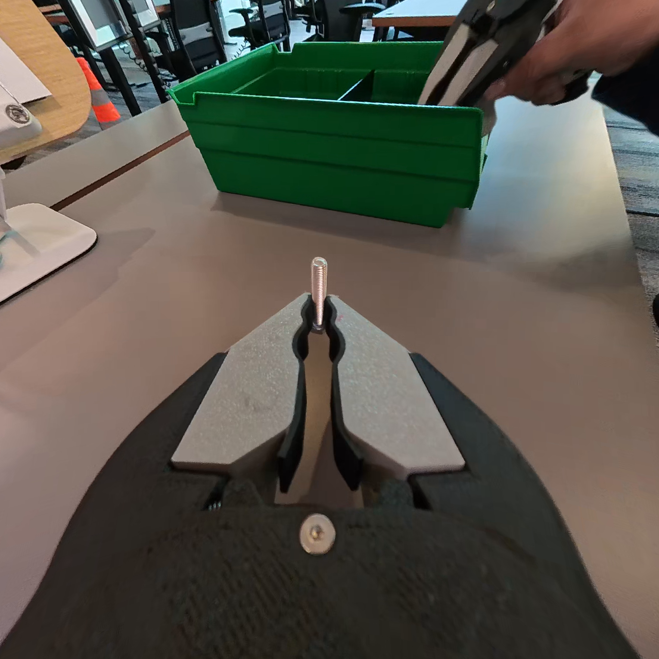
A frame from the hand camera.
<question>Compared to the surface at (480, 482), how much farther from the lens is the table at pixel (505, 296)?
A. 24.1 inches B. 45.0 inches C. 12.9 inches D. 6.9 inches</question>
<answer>D</answer>
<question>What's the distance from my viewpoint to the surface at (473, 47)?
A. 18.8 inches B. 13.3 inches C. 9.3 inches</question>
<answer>C</answer>
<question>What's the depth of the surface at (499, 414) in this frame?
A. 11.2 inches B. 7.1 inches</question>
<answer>B</answer>
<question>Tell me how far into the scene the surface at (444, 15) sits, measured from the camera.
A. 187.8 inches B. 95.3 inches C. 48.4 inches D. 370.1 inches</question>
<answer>C</answer>
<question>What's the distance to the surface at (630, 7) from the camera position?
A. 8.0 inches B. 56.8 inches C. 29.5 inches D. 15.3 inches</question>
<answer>A</answer>
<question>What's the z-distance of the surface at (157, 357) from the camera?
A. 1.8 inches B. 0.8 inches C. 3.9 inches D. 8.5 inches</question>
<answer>D</answer>
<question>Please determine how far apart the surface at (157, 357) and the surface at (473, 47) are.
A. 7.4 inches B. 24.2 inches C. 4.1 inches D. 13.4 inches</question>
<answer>D</answer>
